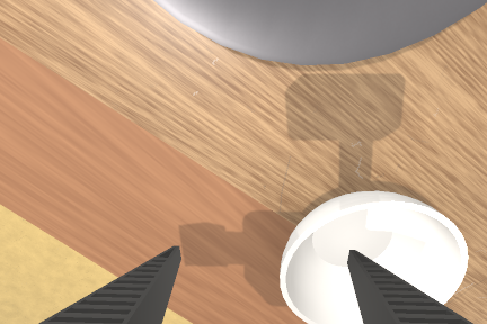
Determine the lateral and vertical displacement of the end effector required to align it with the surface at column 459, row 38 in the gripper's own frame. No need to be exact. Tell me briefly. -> 8 centimeters to the right and 9 centimeters up.
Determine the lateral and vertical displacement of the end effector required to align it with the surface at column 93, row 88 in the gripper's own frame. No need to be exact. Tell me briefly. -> 8 centimeters to the left and 7 centimeters up.
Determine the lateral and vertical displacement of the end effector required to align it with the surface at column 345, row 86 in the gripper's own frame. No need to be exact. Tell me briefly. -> 4 centimeters to the right and 8 centimeters up.
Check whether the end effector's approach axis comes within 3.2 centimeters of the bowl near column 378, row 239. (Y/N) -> N
